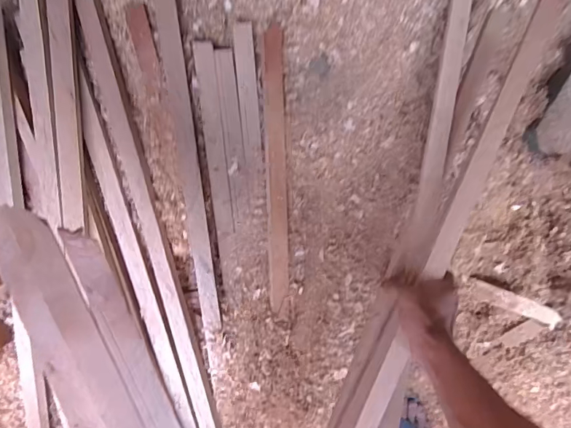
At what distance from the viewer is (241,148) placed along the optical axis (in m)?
0.568

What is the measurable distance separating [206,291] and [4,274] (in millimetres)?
274

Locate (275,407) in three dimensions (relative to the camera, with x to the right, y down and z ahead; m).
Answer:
(-0.015, 0.295, 0.632)

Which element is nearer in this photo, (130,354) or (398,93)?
(130,354)

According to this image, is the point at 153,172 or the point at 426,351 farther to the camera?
the point at 153,172

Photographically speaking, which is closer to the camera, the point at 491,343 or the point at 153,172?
the point at 153,172

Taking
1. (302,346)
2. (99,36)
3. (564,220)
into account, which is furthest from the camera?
(564,220)

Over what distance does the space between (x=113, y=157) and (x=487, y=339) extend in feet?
2.059

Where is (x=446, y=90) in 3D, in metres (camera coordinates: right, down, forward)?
(0.211, -0.163, 0.547)

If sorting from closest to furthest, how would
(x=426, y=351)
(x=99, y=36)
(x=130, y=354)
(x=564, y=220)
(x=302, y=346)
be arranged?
(x=130, y=354), (x=426, y=351), (x=99, y=36), (x=302, y=346), (x=564, y=220)

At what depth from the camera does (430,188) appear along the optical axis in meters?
0.538

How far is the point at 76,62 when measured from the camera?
1.732 ft

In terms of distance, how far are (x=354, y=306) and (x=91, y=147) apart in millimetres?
428

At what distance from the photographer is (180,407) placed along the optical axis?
0.599 m

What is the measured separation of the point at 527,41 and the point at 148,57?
0.473 m

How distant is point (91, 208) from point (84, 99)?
0.141 m

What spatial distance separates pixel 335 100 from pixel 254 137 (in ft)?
0.405

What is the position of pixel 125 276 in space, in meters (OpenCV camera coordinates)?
(-0.220, 0.087, 0.571)

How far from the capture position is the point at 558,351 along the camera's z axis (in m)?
0.672

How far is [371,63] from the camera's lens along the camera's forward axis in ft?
1.891

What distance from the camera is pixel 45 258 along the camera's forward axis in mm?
320

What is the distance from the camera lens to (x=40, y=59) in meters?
0.513

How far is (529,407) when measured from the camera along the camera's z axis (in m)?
0.701
